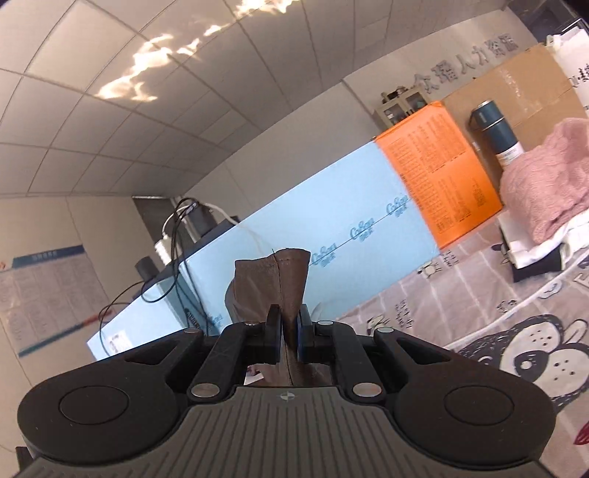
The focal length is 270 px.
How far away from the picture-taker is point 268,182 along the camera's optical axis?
4.156m

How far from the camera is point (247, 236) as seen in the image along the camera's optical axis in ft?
1.669

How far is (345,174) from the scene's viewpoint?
499mm

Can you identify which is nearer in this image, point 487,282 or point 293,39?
point 487,282

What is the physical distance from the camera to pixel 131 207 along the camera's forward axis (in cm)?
320.3

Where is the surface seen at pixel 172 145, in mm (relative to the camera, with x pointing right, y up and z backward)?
(-1328, 1161, -2886)

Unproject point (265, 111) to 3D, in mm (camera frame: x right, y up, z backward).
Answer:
(-283, 1819, -3465)

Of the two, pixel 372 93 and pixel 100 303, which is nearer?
pixel 100 303

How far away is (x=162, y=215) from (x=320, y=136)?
8.598 ft

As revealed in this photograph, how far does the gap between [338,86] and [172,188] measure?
301.8 centimetres

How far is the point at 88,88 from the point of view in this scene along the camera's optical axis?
1341mm

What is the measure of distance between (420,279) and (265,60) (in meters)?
2.749

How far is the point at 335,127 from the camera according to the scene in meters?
3.782

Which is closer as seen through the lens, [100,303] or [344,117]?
[100,303]

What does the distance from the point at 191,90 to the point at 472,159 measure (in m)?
2.488

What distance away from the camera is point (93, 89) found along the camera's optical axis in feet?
4.552

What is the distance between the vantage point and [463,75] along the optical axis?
308.6cm
